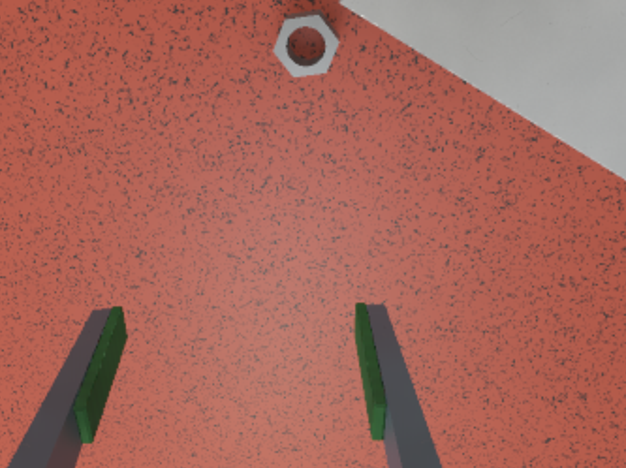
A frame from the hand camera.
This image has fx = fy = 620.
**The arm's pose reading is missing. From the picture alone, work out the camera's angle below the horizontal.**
60 degrees.

